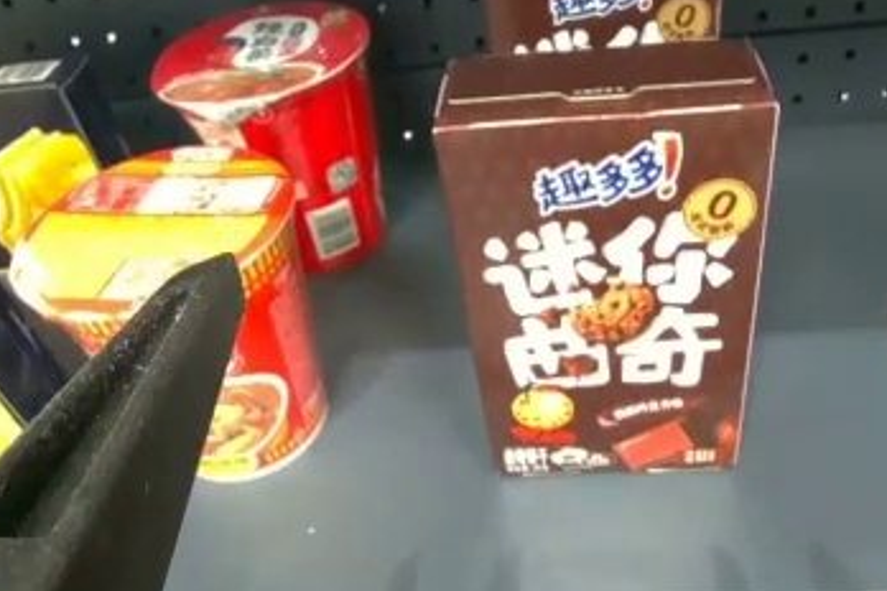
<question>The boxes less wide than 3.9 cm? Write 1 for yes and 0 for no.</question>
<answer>0</answer>
